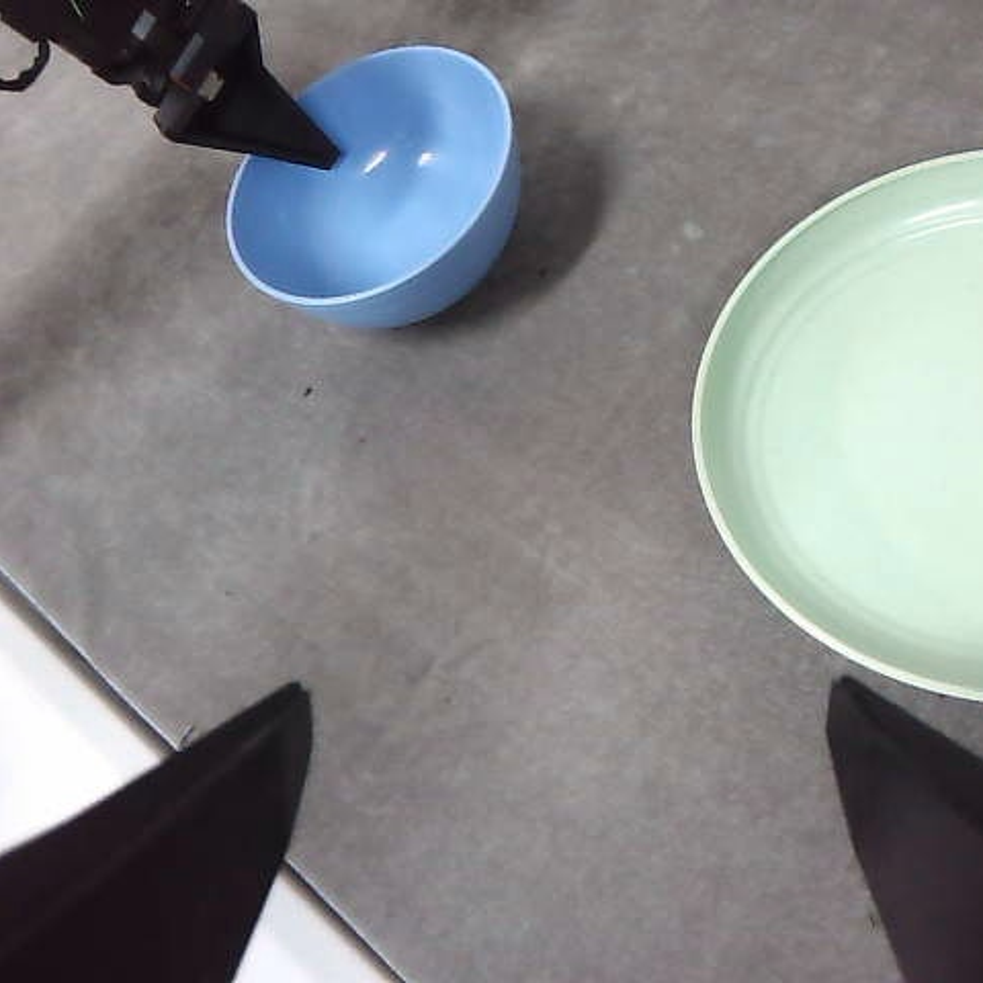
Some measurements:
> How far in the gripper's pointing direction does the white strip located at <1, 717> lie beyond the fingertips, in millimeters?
245 millimeters
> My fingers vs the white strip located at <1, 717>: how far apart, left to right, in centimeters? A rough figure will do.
Left 25 centimeters
